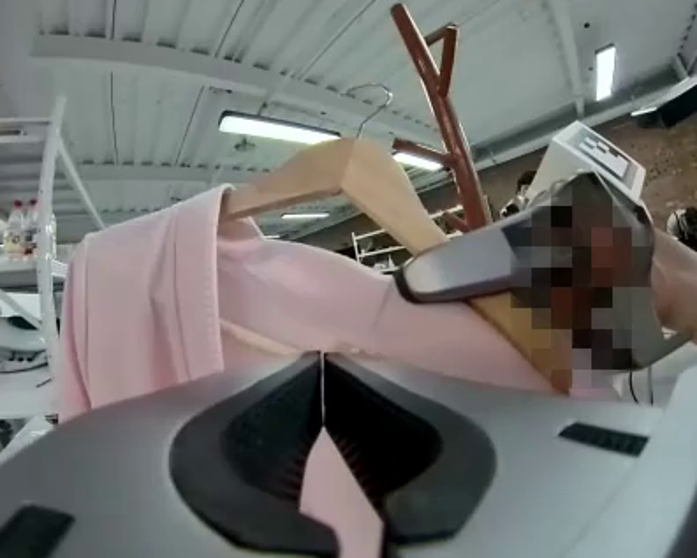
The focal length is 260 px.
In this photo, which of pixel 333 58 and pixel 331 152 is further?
pixel 333 58

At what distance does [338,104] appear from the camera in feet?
7.36

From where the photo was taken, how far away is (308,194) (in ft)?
0.56

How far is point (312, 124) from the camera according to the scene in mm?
2688

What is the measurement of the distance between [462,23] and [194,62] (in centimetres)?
212.5

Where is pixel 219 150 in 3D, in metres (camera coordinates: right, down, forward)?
(-1.594, -1.552, 2.795)

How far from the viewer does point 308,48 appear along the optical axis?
5.040ft

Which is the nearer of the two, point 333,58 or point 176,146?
point 333,58

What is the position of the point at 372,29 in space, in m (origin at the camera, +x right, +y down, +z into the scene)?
(0.219, -1.834, 1.459)

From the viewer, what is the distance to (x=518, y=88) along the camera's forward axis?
8.415 feet

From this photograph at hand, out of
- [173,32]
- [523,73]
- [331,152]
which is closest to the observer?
[331,152]

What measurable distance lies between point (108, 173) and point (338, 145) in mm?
3733

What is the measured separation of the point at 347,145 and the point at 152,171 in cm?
371.2

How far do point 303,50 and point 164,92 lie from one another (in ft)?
3.99

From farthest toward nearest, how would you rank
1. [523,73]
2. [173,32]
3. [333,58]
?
[523,73] → [333,58] → [173,32]

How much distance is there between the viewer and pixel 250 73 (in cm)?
156.9

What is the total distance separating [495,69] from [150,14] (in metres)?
3.19

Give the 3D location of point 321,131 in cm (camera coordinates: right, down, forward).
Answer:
(-24.6, -139.8, 226.5)

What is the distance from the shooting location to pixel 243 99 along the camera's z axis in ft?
6.39

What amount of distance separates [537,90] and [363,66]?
2.60 meters

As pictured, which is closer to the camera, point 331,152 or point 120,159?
point 331,152

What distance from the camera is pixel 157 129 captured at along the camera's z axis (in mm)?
1997

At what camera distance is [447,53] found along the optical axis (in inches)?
10.63
